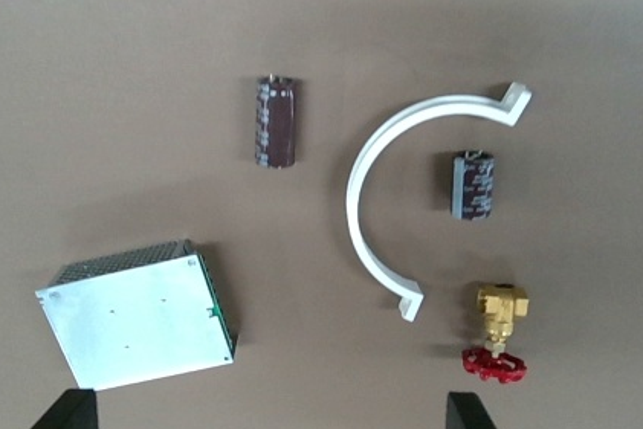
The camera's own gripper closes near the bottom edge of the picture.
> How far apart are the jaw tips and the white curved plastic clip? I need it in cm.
32.2 centimetres
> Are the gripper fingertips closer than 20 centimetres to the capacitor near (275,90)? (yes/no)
no
